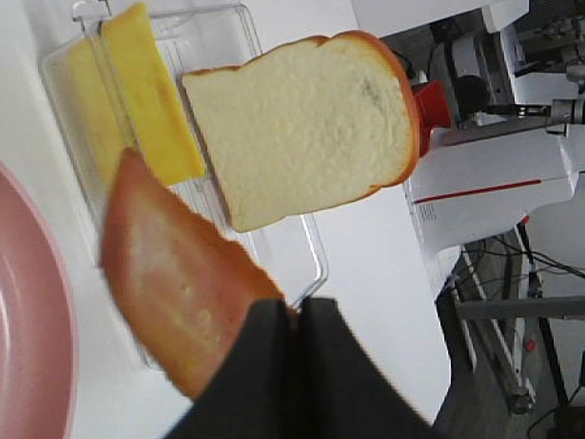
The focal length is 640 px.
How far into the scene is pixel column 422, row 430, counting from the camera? About 77 mm
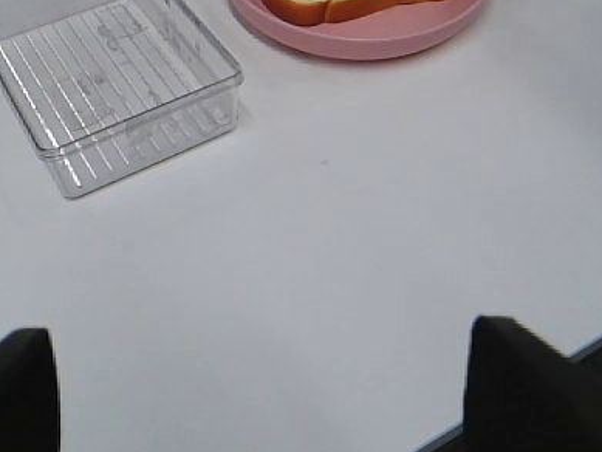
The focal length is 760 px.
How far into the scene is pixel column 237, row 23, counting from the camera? About 569 mm
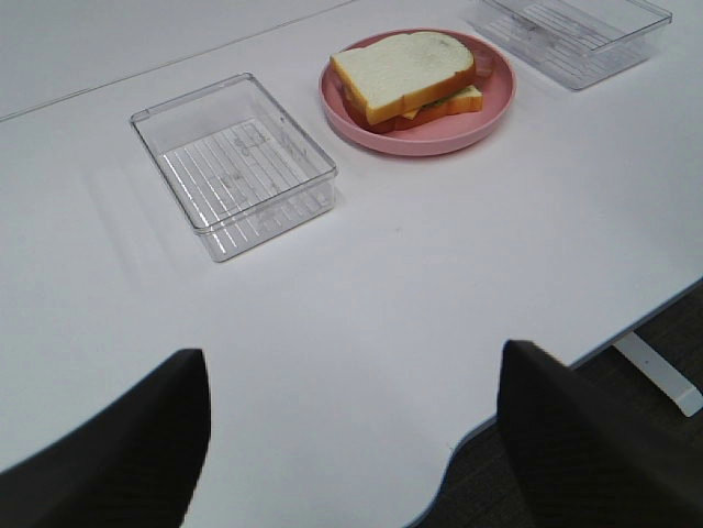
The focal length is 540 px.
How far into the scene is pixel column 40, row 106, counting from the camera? About 646 mm
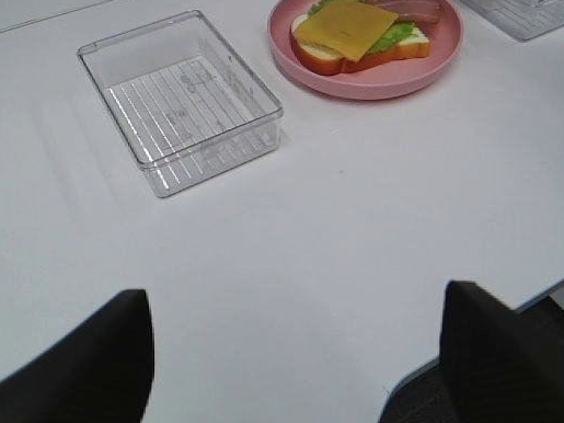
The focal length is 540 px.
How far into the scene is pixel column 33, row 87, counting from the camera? About 573 mm
